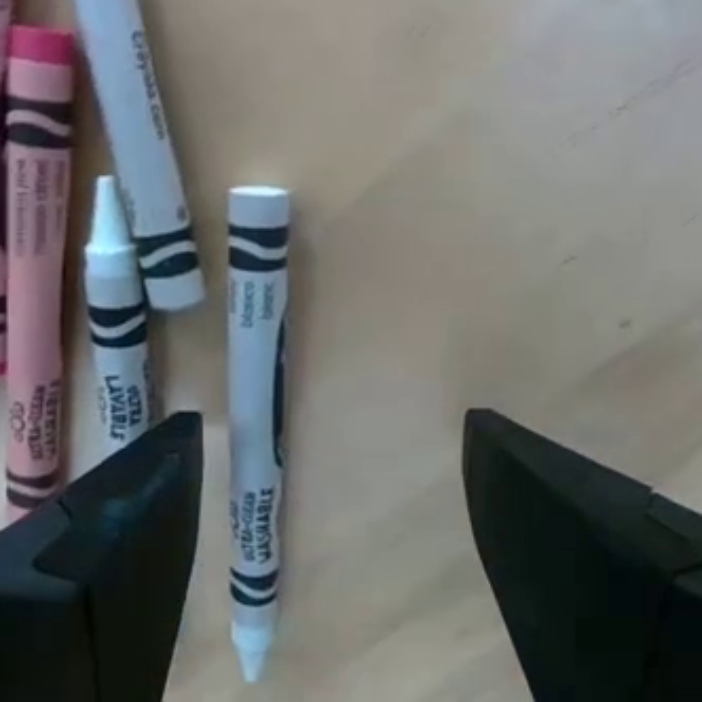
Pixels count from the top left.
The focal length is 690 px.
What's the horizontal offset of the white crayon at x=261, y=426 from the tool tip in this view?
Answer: left: 0.5 in
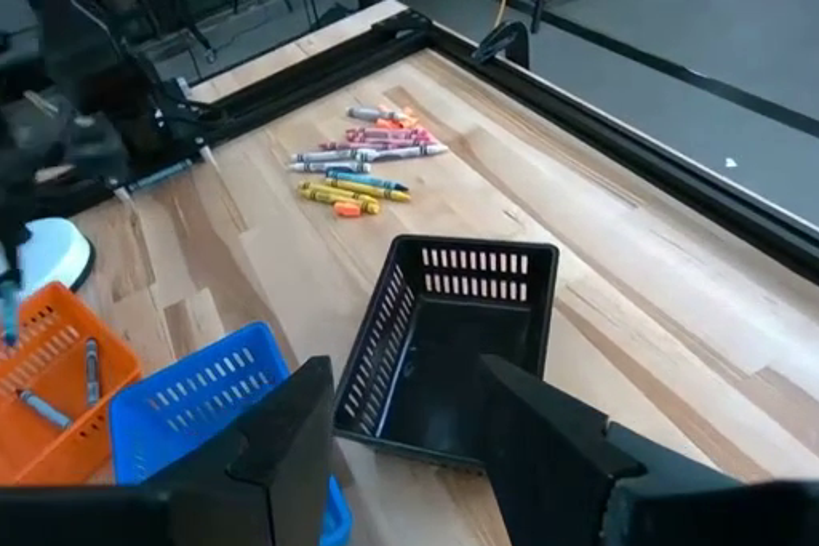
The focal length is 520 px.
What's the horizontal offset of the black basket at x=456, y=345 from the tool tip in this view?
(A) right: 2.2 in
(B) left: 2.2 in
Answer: (A) right: 2.2 in
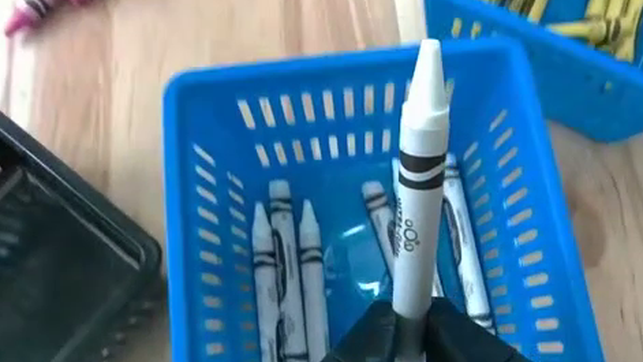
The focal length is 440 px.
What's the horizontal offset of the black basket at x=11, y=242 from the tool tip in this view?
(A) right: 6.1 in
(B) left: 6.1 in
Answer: (B) left: 6.1 in
